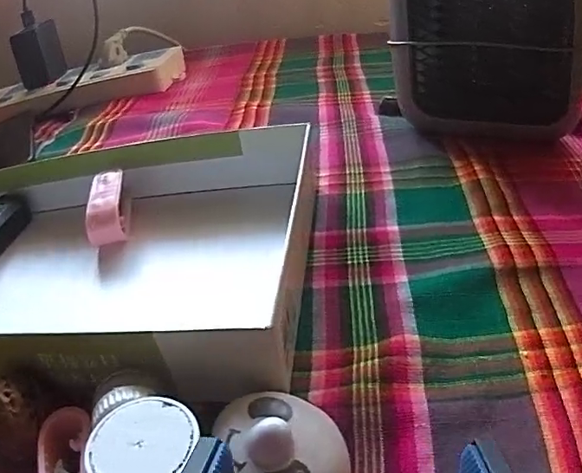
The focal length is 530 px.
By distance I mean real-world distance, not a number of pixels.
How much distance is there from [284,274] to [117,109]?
34.7cm

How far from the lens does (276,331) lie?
0.523 ft

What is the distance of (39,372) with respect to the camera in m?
0.177

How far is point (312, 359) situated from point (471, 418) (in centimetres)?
6.1

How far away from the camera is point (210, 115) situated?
0.406 metres

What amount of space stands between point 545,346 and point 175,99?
381 millimetres

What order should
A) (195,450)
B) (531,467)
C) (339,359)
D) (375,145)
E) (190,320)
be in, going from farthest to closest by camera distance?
(375,145)
(190,320)
(339,359)
(531,467)
(195,450)

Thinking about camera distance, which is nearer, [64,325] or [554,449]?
[554,449]

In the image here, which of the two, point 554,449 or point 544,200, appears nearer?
point 554,449

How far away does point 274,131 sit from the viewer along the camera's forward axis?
0.274 meters

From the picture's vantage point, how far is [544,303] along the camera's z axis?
194 mm

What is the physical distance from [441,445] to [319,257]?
0.107 m

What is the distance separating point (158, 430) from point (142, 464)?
11 millimetres

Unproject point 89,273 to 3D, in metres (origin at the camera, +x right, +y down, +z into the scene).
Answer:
(-0.101, 0.016, 0.253)

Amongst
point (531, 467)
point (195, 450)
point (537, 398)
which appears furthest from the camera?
point (537, 398)

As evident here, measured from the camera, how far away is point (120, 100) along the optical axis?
0.479 meters

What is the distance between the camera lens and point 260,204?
27.8 cm

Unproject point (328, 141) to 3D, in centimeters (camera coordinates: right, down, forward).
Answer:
(2.3, -6.1, 33.6)

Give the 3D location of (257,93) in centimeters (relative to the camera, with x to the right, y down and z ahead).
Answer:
(-2.9, -12.1, 43.8)

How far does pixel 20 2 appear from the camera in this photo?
596 millimetres

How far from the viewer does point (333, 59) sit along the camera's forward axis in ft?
1.637

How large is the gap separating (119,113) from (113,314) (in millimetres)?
275

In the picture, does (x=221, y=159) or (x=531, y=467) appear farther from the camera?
(x=221, y=159)
